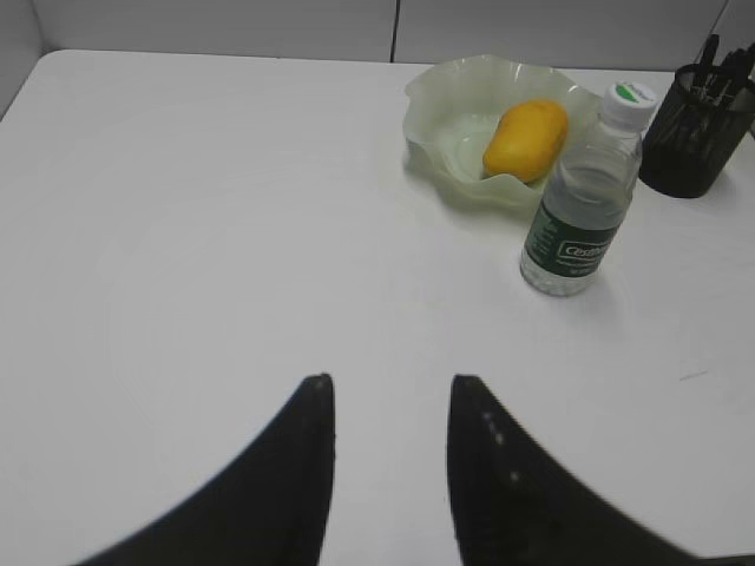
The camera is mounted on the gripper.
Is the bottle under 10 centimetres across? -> yes
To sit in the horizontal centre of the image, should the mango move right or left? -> left
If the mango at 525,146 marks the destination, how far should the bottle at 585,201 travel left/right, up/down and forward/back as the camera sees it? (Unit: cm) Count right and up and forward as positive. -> -0.9, 6.3, 12.8
